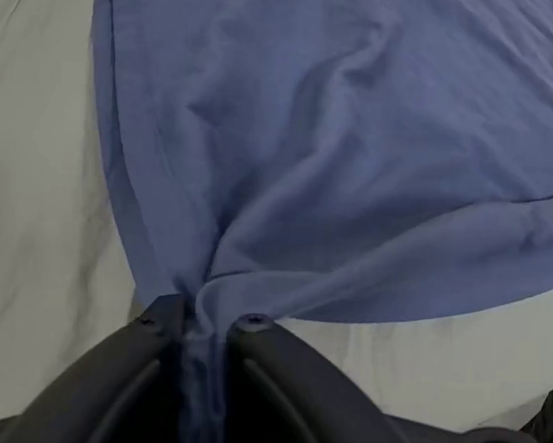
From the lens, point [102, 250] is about 7.1 in away.
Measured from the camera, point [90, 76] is 8.4 in away.
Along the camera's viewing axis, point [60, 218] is 7.1 in out.
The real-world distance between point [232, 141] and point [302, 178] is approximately 1.7 in.
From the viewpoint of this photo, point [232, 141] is 8.5 in away.
